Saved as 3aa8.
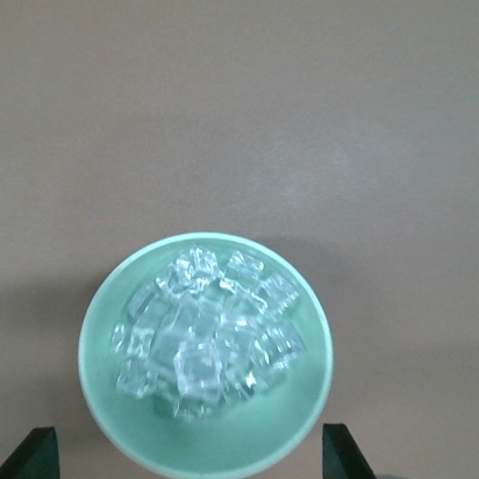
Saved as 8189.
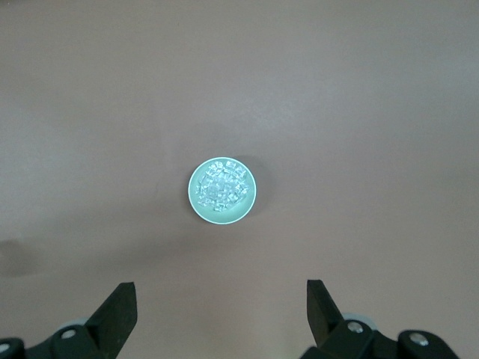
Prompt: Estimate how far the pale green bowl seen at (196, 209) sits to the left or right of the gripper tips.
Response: 7.5 cm left

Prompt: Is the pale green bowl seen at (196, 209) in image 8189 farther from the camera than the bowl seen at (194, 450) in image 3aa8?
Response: yes

